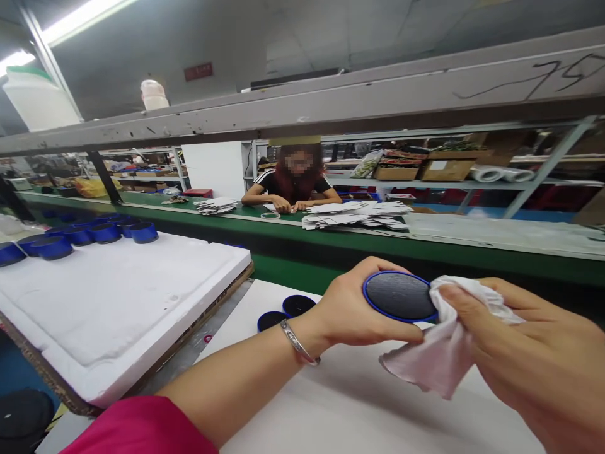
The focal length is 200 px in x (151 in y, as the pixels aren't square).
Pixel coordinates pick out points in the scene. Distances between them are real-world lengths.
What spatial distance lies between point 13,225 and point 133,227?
3.131 ft

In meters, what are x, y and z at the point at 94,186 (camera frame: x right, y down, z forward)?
(-1.505, -0.406, 1.100)

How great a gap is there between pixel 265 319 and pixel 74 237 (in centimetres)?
51.2

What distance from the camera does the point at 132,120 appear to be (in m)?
0.293

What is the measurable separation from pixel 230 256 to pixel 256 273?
318mm

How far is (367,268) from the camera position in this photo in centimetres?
23.8

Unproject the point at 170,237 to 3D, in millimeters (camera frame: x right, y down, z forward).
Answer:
(-330, 37, 435)

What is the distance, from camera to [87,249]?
350 millimetres

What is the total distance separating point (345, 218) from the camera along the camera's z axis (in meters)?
0.823

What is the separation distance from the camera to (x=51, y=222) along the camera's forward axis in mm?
672

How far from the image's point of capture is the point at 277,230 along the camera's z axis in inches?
31.23

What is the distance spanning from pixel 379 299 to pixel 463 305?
0.056 metres

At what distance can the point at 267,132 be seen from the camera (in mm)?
625

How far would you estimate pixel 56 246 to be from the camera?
0.976ft

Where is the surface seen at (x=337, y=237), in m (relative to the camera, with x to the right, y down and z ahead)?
(0.112, 0.048, 0.767)

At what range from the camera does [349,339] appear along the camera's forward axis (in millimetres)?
197

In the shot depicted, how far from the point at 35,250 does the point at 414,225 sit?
1.150m
